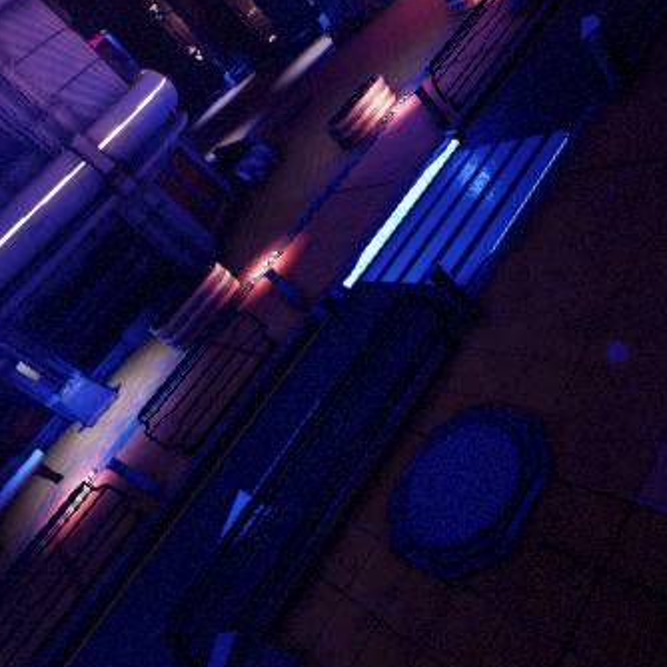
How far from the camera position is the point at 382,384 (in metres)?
9.94

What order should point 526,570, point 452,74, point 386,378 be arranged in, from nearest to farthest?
point 526,570 < point 386,378 < point 452,74

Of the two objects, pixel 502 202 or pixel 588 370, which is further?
pixel 502 202

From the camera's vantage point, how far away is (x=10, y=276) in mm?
17009

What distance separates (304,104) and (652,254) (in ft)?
69.9

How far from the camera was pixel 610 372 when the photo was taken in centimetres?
661

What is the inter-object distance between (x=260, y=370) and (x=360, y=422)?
365 centimetres

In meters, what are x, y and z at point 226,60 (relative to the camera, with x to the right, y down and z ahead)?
(-6.90, -18.79, 45.92)

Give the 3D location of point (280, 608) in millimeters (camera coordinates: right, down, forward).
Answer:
(-557, 3256, 7841)

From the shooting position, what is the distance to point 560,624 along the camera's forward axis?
5.27 metres

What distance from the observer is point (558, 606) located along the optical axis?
539 centimetres

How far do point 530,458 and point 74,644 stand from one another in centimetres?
857

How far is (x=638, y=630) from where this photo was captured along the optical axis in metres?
4.76

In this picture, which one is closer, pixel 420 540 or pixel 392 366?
pixel 420 540

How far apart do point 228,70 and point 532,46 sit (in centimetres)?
3383

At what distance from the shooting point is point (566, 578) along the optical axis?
5494 mm

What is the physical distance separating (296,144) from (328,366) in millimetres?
13730

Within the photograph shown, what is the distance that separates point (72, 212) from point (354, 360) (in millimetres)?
12025

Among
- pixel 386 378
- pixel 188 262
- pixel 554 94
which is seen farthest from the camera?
pixel 188 262

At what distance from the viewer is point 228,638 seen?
22.6 ft

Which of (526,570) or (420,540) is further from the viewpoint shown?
(420,540)

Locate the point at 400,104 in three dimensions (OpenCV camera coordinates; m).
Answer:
(2.00, -6.50, 18.04)

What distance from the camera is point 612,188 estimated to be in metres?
8.71
